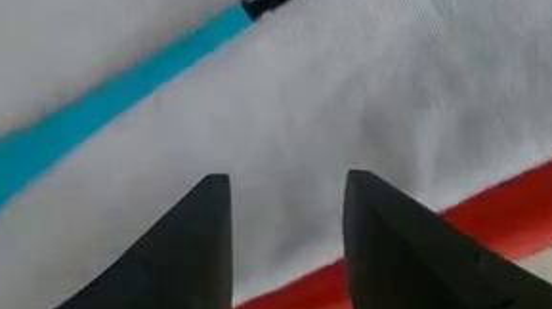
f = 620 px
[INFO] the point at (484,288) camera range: 6.7 centimetres
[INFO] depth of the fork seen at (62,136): 13.3 centimetres
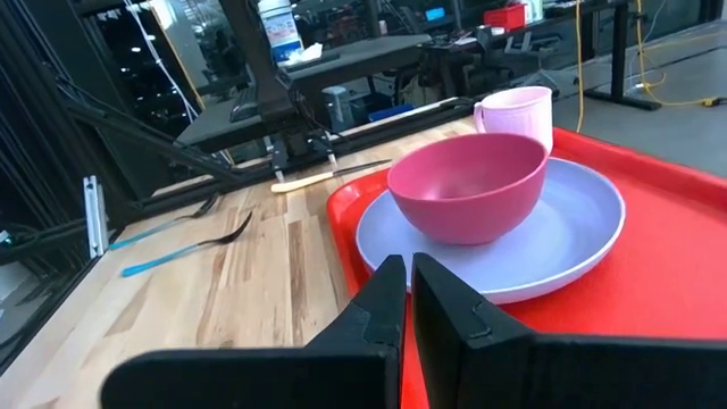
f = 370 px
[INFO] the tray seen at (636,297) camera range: 27.3 centimetres
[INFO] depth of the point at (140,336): 38.7 centimetres
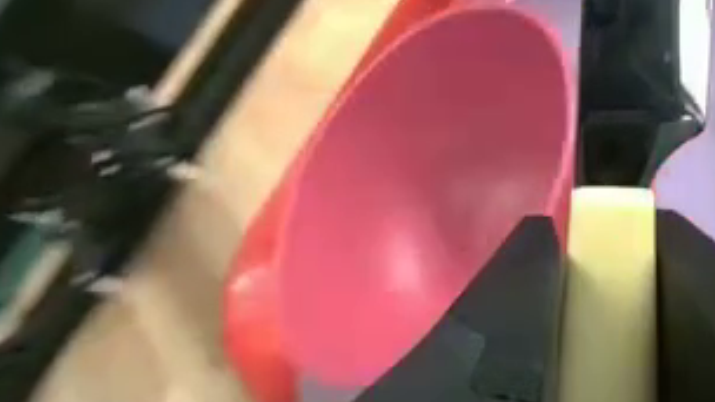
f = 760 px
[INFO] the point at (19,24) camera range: 93.1 centimetres
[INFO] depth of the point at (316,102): 55.8 centimetres
